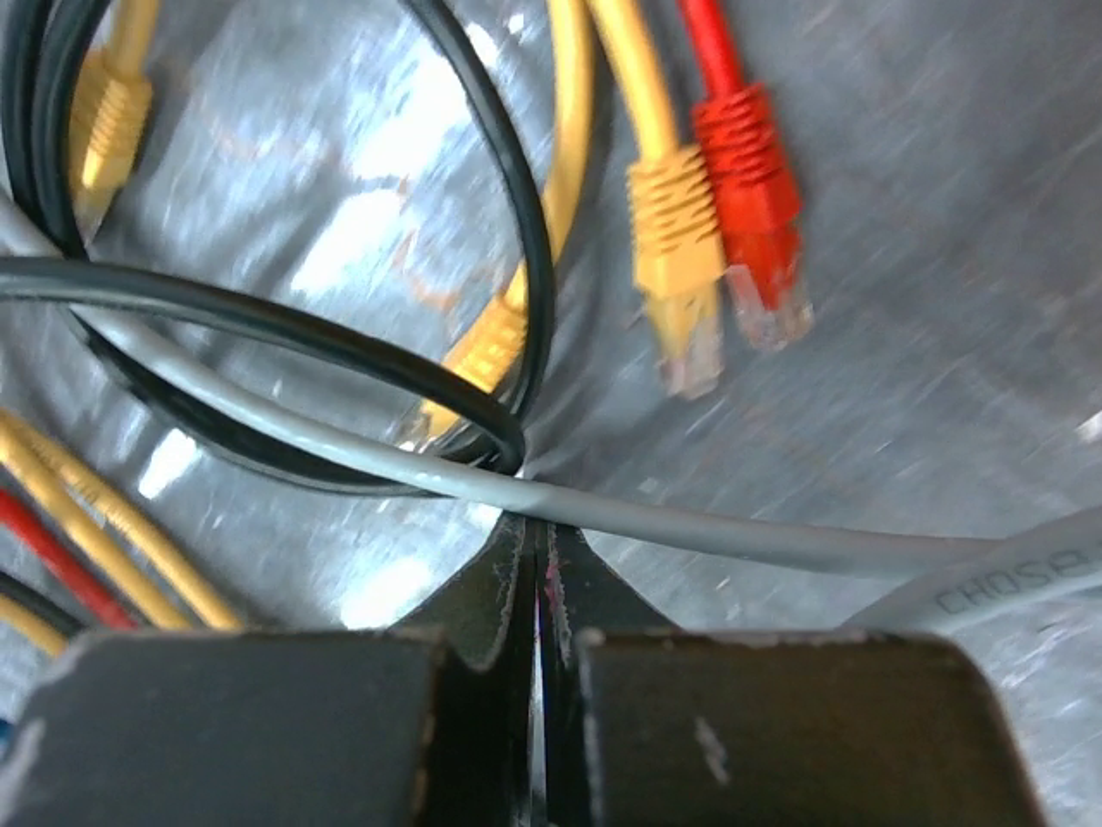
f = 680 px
The breadth of the yellow plug at (675, 224) is about 1.6 centimeters.
As far as I can tell, the yellow plug at (675, 224) is 11.7 centimeters from the camera.
